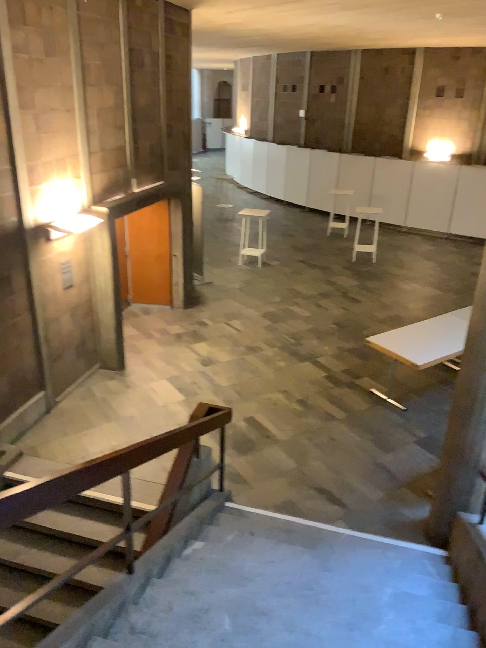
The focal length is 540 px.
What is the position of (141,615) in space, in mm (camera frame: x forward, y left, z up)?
(2730, 511, -1521)

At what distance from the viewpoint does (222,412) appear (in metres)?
4.18

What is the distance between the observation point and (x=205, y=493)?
463 cm

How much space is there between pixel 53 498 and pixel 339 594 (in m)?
2.08

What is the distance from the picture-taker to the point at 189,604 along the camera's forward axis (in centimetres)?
290

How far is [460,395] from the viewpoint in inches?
167

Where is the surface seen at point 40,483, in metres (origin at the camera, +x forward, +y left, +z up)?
(2.08, 0.78, -0.65)

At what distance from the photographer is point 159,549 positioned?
3.50 metres

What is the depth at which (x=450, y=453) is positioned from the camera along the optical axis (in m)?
4.34

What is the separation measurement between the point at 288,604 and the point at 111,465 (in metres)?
1.39

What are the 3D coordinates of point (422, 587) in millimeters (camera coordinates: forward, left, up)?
(3611, -1219, -1824)

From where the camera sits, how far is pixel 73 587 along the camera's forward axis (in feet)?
9.22

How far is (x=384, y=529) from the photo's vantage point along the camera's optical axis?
4.83 metres

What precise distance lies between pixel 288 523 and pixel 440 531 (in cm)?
127

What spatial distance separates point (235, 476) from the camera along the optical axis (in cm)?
499
